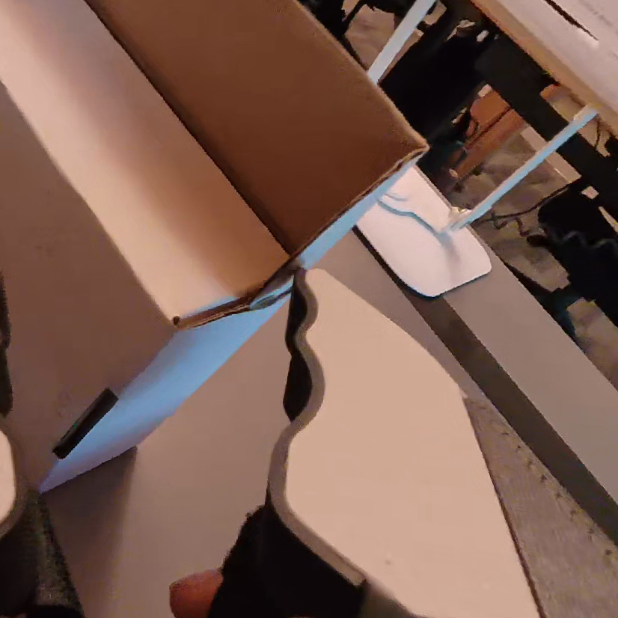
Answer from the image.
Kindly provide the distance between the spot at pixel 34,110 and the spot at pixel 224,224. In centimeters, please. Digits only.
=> 5.7
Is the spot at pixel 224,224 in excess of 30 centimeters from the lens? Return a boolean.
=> false
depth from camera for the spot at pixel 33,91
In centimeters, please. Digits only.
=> 14.2
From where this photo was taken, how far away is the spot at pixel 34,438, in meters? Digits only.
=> 0.167
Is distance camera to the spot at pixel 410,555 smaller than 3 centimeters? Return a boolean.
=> false
